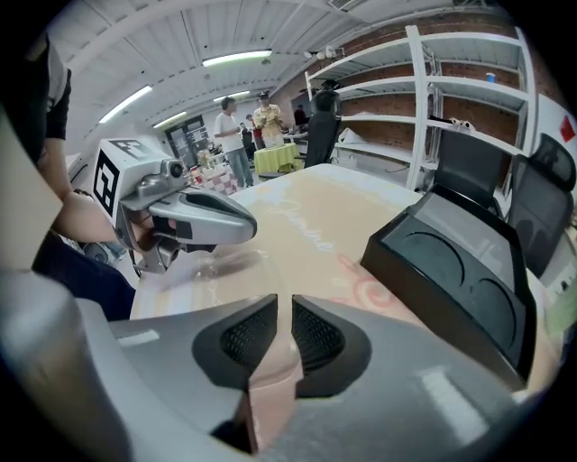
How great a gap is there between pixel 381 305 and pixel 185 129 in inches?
269.78

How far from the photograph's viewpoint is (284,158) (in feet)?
5.374

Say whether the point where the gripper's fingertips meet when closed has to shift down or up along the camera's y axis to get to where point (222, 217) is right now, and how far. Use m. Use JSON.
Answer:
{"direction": "up", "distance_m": 0.063}

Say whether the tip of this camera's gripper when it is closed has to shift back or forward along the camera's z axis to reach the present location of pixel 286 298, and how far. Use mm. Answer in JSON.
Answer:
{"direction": "forward", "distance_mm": 29}

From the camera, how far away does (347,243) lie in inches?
6.95

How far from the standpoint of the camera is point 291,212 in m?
0.258

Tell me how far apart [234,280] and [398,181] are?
2.268 metres

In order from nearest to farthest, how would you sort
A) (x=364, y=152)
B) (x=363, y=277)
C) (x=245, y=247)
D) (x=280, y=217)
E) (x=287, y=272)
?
(x=363, y=277) < (x=287, y=272) < (x=245, y=247) < (x=280, y=217) < (x=364, y=152)

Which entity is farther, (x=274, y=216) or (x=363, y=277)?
(x=274, y=216)

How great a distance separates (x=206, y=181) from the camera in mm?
1161

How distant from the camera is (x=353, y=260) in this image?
154 mm

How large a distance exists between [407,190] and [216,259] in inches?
16.45

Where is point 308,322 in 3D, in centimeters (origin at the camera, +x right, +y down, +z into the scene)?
(1.6, 6.5, 8.2)

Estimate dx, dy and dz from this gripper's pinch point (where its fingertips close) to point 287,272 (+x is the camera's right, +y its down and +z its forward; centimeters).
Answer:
(0.9, 0.1, 5.4)

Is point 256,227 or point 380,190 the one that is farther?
point 380,190

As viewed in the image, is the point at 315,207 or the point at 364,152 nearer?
the point at 315,207

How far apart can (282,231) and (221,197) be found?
10.7 cm

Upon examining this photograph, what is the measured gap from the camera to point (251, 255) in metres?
0.192

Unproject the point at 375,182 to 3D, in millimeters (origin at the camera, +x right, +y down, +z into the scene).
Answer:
(227, -114, 299)

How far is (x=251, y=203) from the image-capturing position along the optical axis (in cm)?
32.1

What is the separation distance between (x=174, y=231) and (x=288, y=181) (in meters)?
0.326

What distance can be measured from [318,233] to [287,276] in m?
0.083

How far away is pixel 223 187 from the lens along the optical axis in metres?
1.230

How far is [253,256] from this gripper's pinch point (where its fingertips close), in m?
0.092

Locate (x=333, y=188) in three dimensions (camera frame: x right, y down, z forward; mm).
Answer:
(113, -95, 308)

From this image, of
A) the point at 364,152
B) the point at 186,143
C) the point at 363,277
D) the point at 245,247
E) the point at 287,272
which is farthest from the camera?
the point at 186,143

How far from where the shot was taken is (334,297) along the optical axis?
4.96 inches
